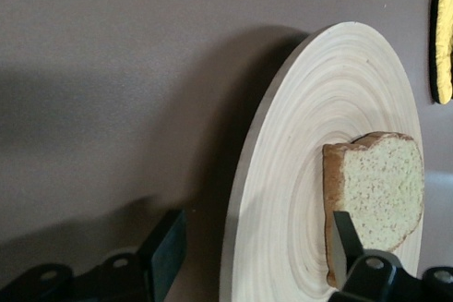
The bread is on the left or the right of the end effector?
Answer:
Easy: right.
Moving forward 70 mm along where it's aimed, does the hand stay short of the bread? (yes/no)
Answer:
yes
